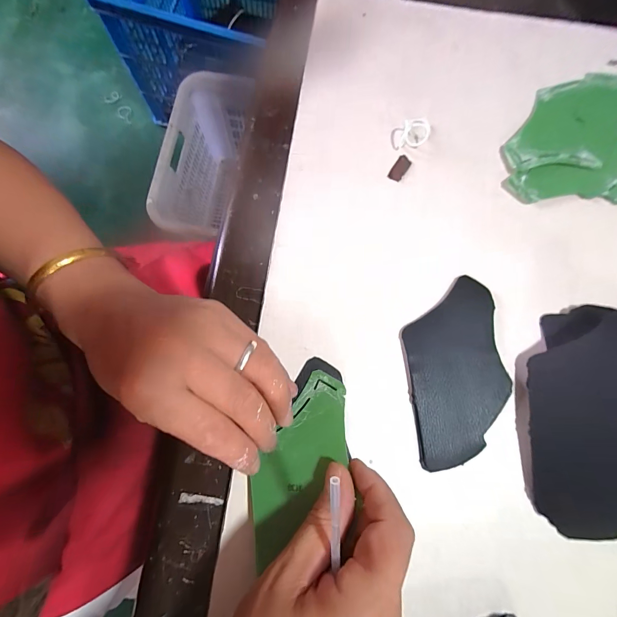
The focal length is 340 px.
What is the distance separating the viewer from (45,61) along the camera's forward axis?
3.979 ft

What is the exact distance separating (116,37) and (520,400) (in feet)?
3.937

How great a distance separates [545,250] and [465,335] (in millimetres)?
97

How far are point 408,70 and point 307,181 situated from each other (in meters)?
0.137

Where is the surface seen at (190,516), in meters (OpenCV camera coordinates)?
(-0.075, 0.133, 0.214)

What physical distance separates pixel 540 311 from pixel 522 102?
0.179 meters

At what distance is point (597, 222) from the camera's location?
0.261 meters

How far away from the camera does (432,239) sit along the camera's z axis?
0.842 feet

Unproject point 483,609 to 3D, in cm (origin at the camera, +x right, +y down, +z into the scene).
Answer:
(10.7, 18.3, 20.5)

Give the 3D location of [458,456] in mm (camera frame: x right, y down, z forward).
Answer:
(99, 97, 220)

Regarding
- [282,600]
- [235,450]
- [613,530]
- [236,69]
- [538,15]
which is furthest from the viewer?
[236,69]

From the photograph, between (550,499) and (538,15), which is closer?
(550,499)

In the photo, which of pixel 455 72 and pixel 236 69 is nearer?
pixel 455 72

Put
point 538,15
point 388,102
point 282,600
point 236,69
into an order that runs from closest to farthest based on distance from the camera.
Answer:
point 282,600, point 388,102, point 538,15, point 236,69

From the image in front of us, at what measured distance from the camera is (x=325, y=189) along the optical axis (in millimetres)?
266

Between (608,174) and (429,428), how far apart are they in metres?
0.245

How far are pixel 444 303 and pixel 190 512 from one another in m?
0.222

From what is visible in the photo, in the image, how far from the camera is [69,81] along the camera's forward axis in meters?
1.189

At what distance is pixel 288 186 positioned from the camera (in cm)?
26.1

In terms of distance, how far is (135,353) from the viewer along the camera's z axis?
162mm

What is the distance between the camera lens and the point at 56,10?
4.071 ft

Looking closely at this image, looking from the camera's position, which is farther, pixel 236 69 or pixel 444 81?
pixel 236 69

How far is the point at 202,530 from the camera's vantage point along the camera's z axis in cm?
21.3
